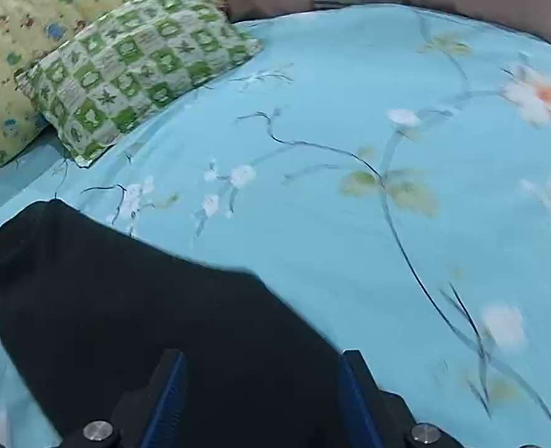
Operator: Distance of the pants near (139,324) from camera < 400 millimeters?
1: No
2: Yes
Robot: 2
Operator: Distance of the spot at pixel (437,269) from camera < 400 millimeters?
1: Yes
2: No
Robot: 1
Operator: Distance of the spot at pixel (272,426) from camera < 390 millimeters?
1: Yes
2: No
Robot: 1
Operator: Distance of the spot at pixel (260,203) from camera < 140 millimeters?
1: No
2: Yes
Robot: 1
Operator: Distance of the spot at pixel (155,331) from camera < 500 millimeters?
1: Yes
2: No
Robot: 1
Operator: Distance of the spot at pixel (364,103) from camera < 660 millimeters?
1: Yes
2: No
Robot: 1
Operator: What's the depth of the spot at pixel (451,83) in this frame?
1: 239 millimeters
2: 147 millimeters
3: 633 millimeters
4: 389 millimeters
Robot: 4
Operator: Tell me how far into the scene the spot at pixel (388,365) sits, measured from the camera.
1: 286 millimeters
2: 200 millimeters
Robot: 2
